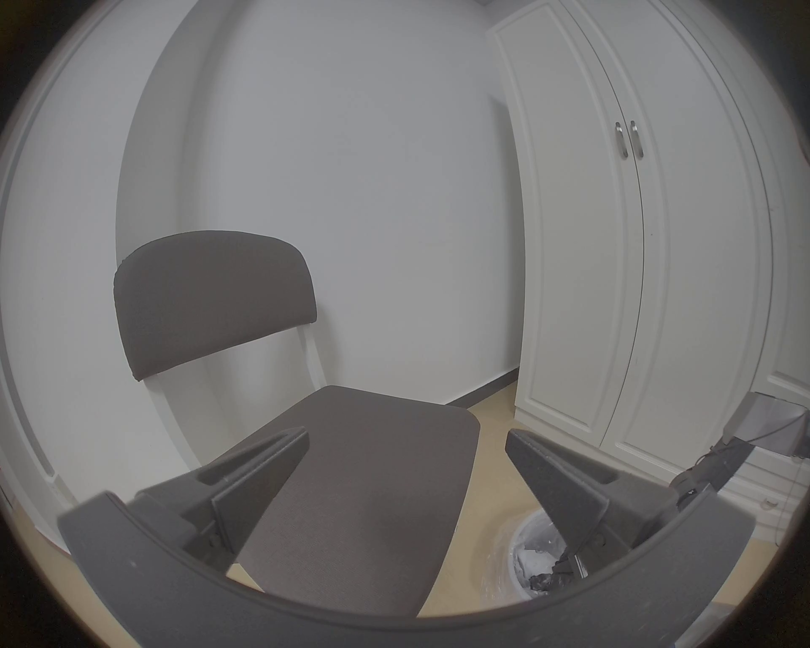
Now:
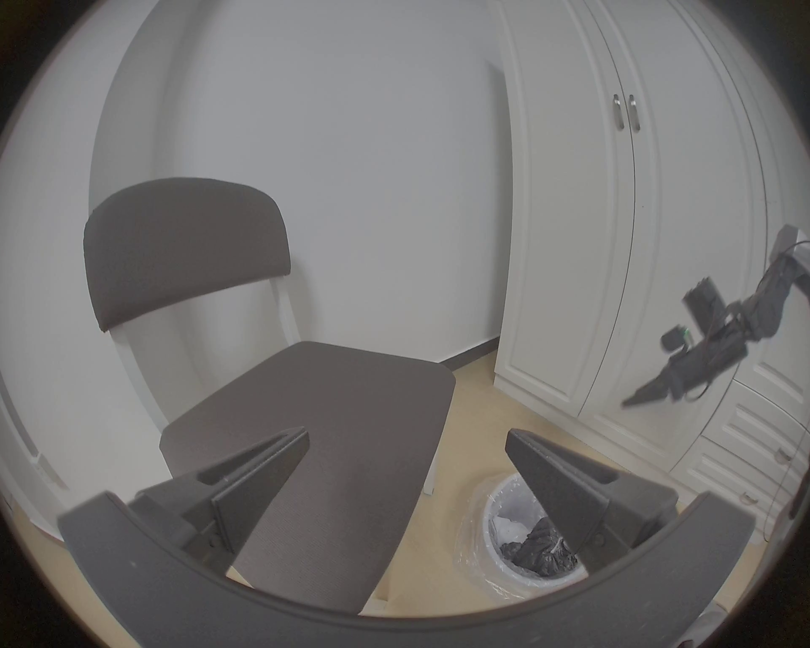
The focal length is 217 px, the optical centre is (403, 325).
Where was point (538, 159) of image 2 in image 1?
[545, 195]
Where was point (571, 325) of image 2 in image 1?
[589, 356]
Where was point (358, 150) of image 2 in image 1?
[374, 198]
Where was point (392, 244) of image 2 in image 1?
[410, 287]
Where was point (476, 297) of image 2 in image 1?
[493, 332]
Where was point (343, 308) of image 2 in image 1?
[365, 350]
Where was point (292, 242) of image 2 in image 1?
[315, 289]
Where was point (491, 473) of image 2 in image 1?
[516, 510]
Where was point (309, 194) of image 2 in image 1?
[330, 242]
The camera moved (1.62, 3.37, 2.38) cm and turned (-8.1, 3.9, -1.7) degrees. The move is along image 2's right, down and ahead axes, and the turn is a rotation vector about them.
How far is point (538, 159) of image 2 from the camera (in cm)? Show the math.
Same point in image 1: (545, 195)
Lens distortion: too large to triangulate
Estimated depth: about 51.3 cm
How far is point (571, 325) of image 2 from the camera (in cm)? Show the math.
Same point in image 1: (589, 356)
Lens distortion: too large to triangulate
Estimated depth: about 58.7 cm
